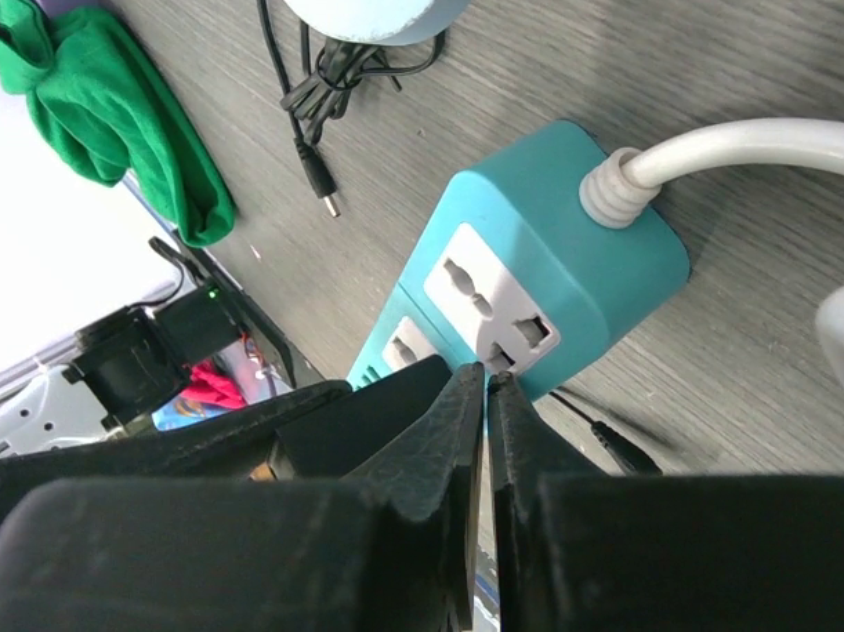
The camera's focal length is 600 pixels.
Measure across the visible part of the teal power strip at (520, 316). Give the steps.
True size ≈ 4.7 cm
Opposite edges: (433, 214), (571, 376)
Size in pixels = sqrt((571 - 433)^2 + (376 - 214)^2) = 213 px
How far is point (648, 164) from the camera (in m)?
0.11
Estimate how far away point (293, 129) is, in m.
0.24
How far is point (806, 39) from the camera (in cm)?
8.9
